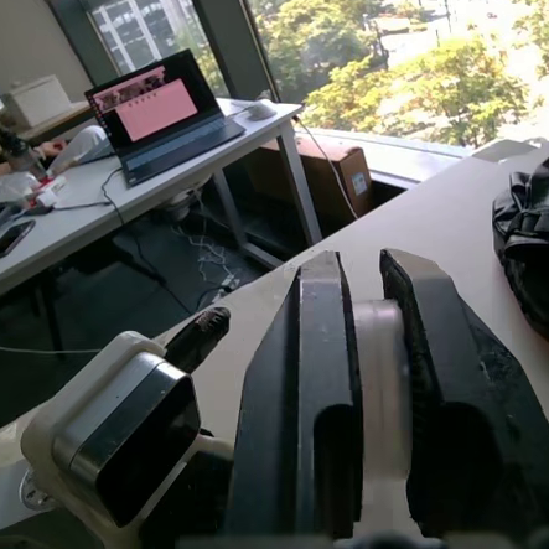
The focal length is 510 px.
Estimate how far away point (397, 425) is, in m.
0.072
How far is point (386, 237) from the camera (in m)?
0.634
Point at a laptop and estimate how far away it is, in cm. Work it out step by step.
Position in the image: (160, 115)
Opposite edges: (110, 139), (211, 91)
Apparent span = sqrt((211 - 110)^2 + (139 - 91)^2) = 112 px
Physical span ≈ 24.6 cm
Distance from the camera = focal length * physical span / apparent span = 510 * 24.6 / 112 = 112.0 cm
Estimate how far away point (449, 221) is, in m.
0.615
